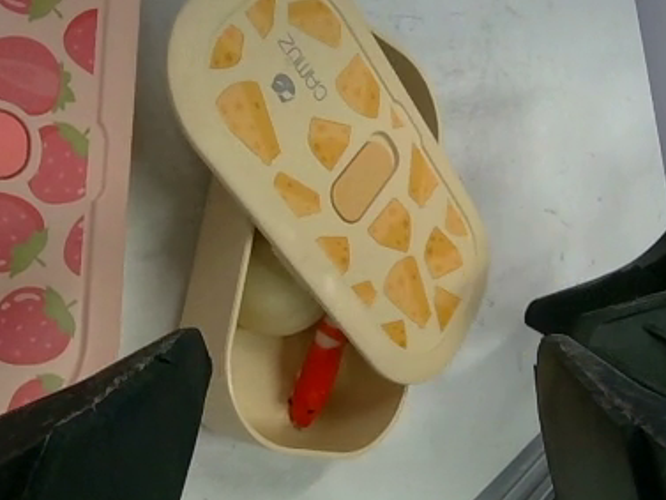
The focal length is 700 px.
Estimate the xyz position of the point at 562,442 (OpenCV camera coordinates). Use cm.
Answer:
(4.2, 3.5, 12.2)

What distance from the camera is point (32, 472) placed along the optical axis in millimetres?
83

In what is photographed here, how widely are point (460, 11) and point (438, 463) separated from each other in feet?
0.914

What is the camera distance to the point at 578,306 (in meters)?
0.335

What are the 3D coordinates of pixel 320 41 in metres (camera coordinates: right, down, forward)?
(-0.004, -0.082, 0.278)

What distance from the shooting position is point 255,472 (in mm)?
310

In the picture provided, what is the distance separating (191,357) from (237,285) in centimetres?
11.7

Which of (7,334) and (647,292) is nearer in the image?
(7,334)

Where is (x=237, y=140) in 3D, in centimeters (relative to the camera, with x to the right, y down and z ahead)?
(-3.3, -3.8, 24.8)

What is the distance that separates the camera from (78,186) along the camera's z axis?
0.213 m

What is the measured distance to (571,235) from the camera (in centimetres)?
52.3

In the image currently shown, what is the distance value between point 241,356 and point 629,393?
0.222 metres

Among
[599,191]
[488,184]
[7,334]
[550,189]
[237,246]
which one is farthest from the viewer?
[599,191]

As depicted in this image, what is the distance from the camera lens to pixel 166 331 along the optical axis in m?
0.286

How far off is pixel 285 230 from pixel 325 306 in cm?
3.5

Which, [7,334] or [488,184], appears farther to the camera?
[488,184]

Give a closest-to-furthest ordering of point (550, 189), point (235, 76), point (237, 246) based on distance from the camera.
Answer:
point (235, 76) < point (237, 246) < point (550, 189)

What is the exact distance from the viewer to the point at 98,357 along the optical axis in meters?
0.215

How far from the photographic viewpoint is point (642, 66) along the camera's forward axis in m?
0.633

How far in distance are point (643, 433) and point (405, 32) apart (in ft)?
1.132

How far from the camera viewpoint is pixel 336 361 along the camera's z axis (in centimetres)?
31.1

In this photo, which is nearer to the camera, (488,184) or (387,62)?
(387,62)

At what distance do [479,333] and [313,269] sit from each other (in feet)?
0.651
